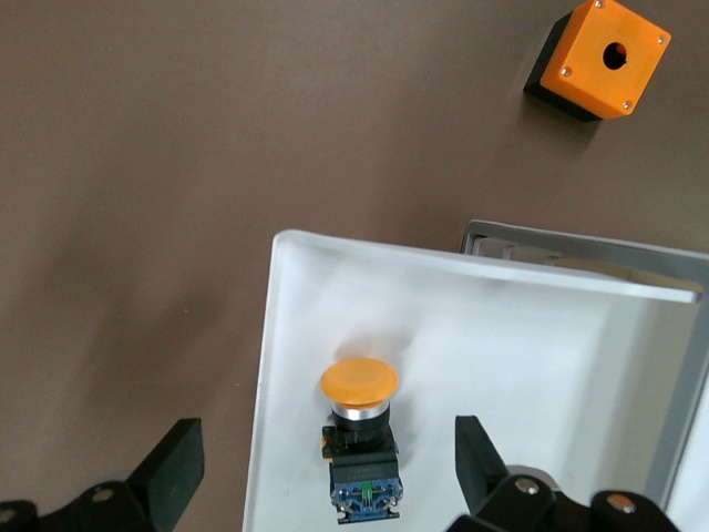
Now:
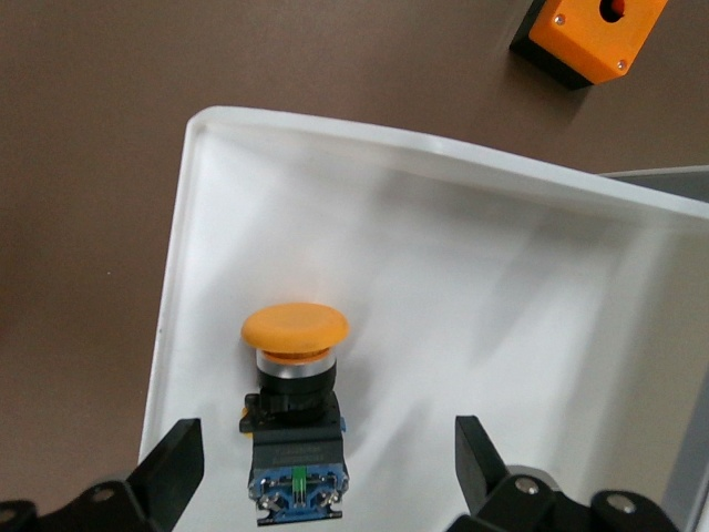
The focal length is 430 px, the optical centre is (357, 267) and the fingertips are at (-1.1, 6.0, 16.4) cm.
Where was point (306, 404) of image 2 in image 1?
[370, 436]
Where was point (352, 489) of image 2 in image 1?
[406, 494]
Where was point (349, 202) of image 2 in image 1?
[393, 281]
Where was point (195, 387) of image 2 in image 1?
[285, 423]
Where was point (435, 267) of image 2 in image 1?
[462, 324]
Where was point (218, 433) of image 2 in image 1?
[303, 456]
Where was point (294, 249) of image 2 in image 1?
[353, 319]
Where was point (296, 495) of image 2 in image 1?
[365, 502]
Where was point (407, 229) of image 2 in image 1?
[438, 298]
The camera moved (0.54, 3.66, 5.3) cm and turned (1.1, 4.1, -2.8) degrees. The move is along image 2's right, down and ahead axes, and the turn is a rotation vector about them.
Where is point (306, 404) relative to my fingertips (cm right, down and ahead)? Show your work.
In image 1: (370, 436)
Lens distortion: small
With the camera's turn undone = (370, 436) rotated by (-1.1, -4.1, 2.8) degrees = (331, 445)
Parallax in y = 445 - 404 = 41 px
Pixels from centre = 445 - 267 = 178 px
Depth = (focal length * move down - pixels from centre * move ahead) / parallax = (430 * 3.66 - 178 * 5.3) / 41 = (1573.8 - 943.4) / 41 = 630.4 / 41 = 15.4 cm
Right of the camera = (x - centre x) * depth / focal length = (306 - 357) * 15.4 / 430 = -1.8 cm
Down from the camera = (y - centre y) * depth / focal length = (404 - 267) * 15.4 / 430 = 4.9 cm
From the fingertips = (right, down, depth) - fingertips = (-1.8, 4.9, 15.4) - (-1.1, 6.0, 16.4) = (-0.7, -1.1, -1.0) cm
Between the fingers? maybe
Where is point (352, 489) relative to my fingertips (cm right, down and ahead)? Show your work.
In image 1: (406, 494)
Lens distortion: small
With the camera's turn undone = (406, 494) rotated by (-1.1, -4.1, 2.8) degrees = (364, 505)
Parallax in y = 505 - 489 = 16 px
Pixels from centre = 505 - 267 = 238 px
Depth = (focal length * move down - pixels from centre * move ahead) / parallax = (430 * 3.66 - 238 * 5.3) / 16 = (1573.8 - 1261.4) / 16 = 312.4 / 16 = 19.5 cm
Right of the camera = (x - centre x) * depth / focal length = (352 - 357) * 19.5 / 430 = -0.2 cm
Down from the camera = (y - centre y) * depth / focal length = (489 - 267) * 19.5 / 430 = 10.1 cm
From the fingertips = (right, down, depth) - fingertips = (-0.2, 10.1, 19.5) - (-1.1, 6.0, 16.4) = (0.9, 4.1, 3.1) cm
Between the fingers? no
